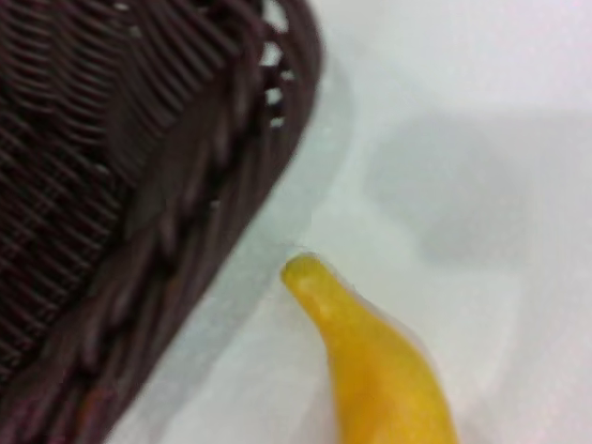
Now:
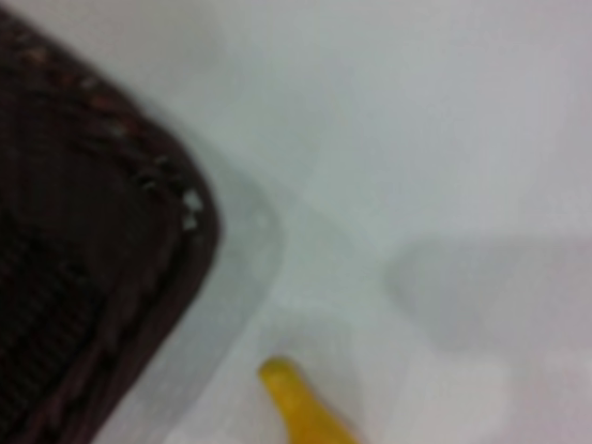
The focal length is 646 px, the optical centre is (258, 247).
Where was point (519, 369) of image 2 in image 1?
out of view
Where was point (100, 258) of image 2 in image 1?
[124, 133]
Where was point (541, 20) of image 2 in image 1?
out of view
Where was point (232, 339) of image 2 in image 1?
[295, 234]
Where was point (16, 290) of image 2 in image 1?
[20, 180]
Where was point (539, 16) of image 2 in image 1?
out of view
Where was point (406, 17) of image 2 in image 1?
out of view
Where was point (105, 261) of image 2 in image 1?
[131, 136]
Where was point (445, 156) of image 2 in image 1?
out of view
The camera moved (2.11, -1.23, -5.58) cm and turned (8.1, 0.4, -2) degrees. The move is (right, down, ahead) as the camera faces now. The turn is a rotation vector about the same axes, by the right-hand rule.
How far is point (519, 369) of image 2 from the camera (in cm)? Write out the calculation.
Match in image 1: out of view, so can't triangulate
Depth by eye ≈ 27.2 cm
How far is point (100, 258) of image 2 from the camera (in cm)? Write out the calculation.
Match in image 1: (124, 133)
Lens distortion: small
Corrected for the turn = (124, 133) rotated by (-8.1, -0.4, 2) degrees = (124, 221)
Parallax in y = 221 - 258 = -37 px
Pixels from centre = 221 - 247 = -26 px
Depth = (focal length × move down - pixels from centre × move ahead) / parallax = (646 × (-1.23) - (-26) × (-5.58)) / (-37) = (-794.58 - 145.08) / (-37) = -939.66 / (-37) = 25.4 cm
